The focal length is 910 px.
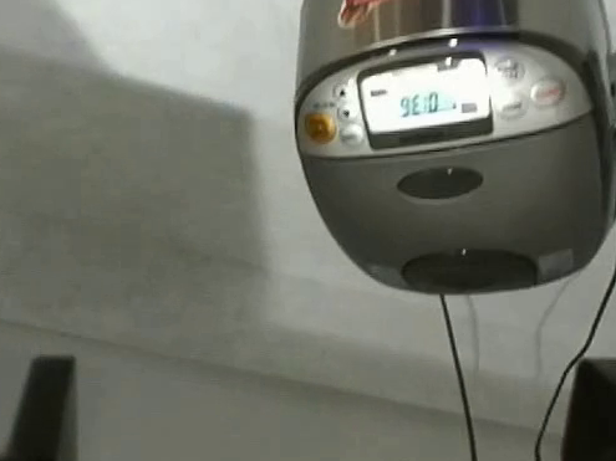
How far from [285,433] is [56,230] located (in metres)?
0.40

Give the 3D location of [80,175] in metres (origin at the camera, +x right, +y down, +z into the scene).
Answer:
(-0.270, -0.066, 1.063)

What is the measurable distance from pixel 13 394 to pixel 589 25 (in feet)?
2.46

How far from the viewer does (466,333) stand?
134.2 centimetres

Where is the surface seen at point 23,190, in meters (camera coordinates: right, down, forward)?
(-0.352, -0.051, 1.098)

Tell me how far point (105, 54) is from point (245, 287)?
18.26 inches

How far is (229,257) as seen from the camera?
4.021 ft

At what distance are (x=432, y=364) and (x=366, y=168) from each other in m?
0.68

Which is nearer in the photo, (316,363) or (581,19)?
(581,19)

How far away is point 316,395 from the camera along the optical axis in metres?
1.26

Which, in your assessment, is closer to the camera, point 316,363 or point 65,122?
point 65,122

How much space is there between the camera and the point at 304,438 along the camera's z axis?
1215 mm

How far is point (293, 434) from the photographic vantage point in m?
1.21

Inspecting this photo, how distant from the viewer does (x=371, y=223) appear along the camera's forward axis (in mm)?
761

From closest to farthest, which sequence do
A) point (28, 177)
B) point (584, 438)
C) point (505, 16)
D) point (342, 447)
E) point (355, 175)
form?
point (584, 438), point (505, 16), point (355, 175), point (28, 177), point (342, 447)

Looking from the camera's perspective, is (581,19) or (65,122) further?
(65,122)

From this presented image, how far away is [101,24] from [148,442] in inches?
21.08

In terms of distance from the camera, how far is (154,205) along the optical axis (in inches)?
43.79

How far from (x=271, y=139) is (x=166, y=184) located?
16.1cm

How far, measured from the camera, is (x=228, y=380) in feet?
3.96

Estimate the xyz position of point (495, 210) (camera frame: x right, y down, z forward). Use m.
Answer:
(0.138, -0.014, 0.726)

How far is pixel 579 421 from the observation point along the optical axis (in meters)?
0.17

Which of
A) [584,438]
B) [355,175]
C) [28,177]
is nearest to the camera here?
[584,438]
